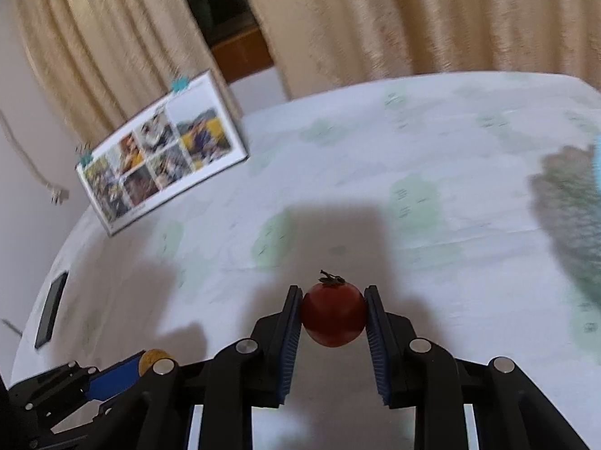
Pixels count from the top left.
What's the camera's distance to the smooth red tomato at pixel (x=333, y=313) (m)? 0.107
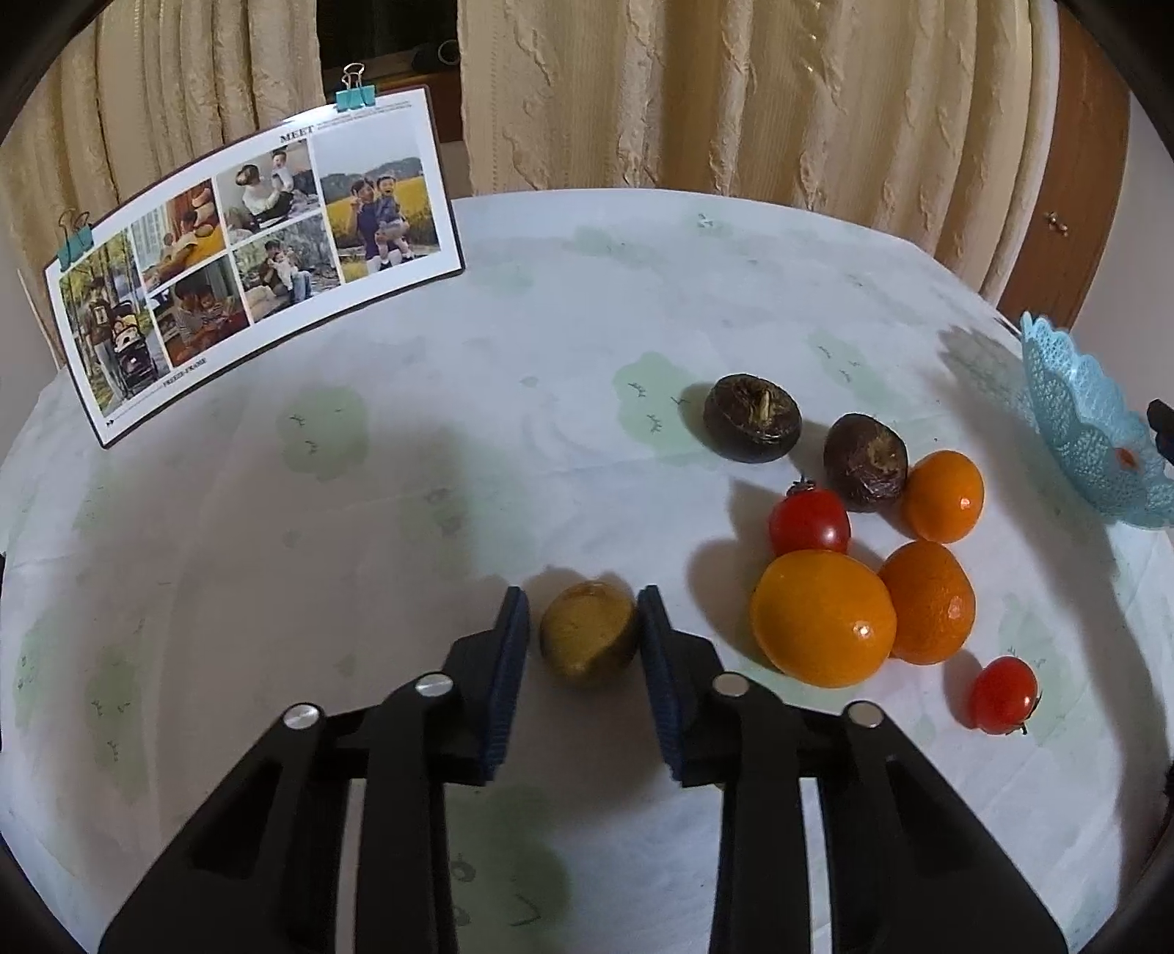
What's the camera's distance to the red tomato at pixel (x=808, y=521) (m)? 0.127
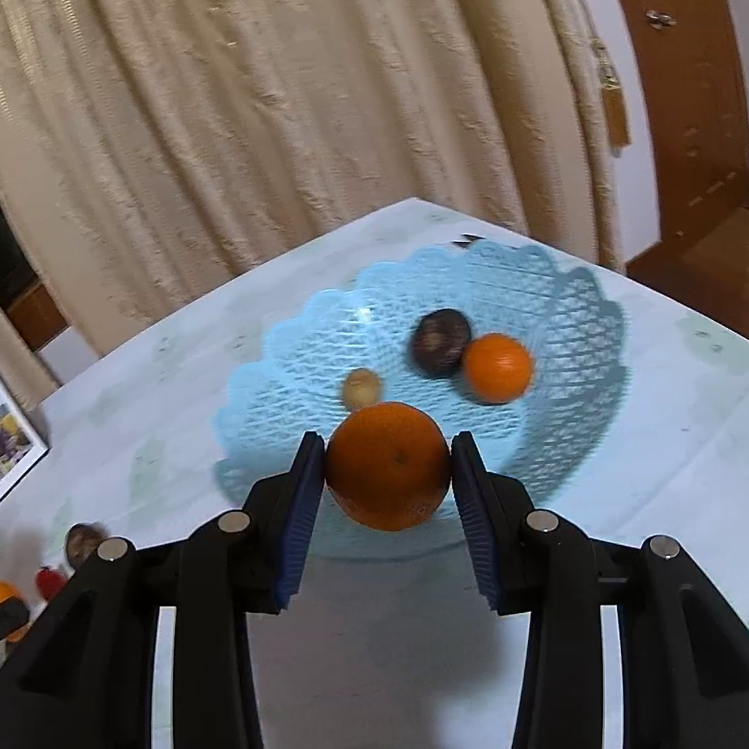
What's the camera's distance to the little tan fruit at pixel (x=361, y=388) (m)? 0.246
